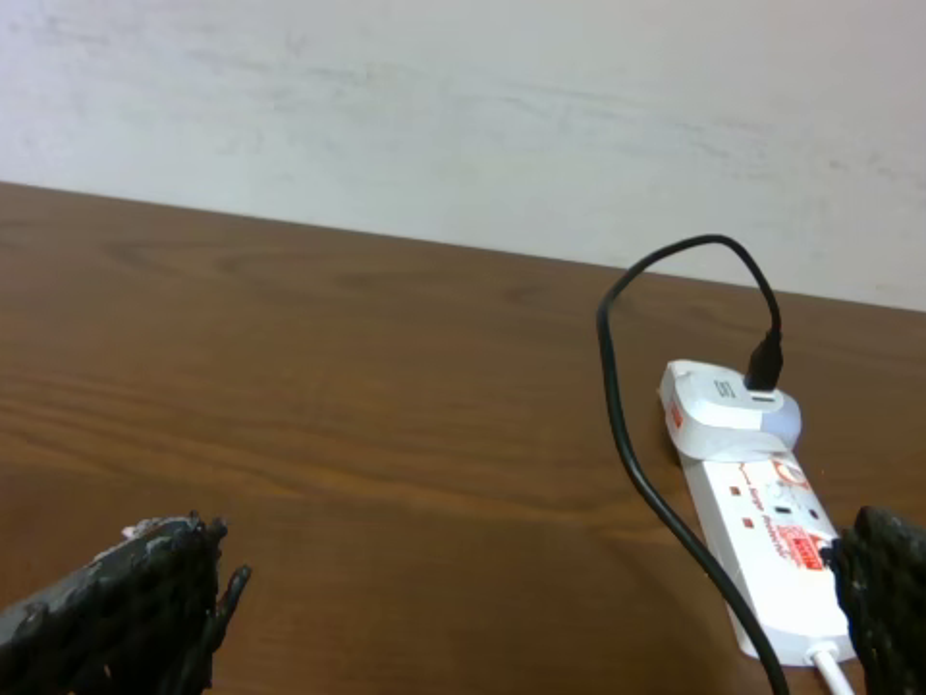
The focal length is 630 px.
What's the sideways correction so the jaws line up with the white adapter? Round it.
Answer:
Estimate: 5 inches right.
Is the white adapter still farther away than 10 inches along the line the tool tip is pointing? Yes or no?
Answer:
no
